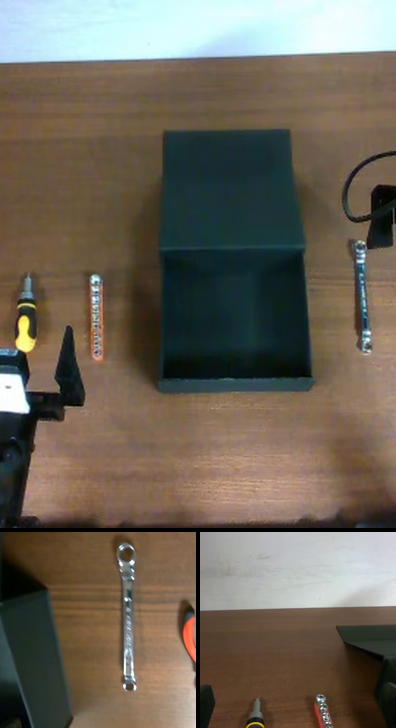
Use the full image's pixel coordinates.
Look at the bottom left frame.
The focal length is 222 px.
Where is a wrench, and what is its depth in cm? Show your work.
Location: (128, 616)
Edge pixels: (126, 543), (126, 690)
Apparent span = 690 - 543 = 147 px
Physical span ~ 16.5 cm
Distance from the camera = focal length * physical span / apparent span = 222 * 16.5 / 147 = 24.9 cm
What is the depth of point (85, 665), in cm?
27.7
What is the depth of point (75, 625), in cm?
25.5
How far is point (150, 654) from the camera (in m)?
0.259
